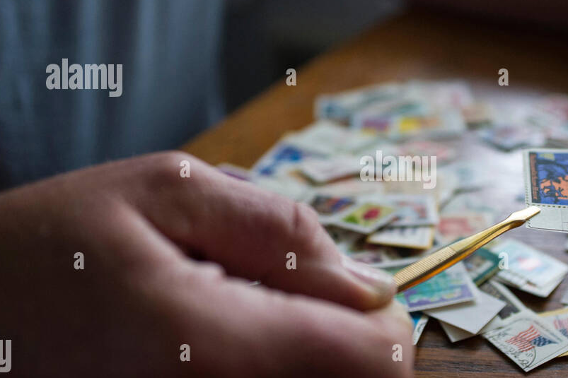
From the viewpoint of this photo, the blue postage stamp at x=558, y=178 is 28.5 cm away.
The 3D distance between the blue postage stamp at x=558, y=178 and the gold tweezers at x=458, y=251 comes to 4.9 cm.
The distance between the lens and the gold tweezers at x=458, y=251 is 26.8 cm.
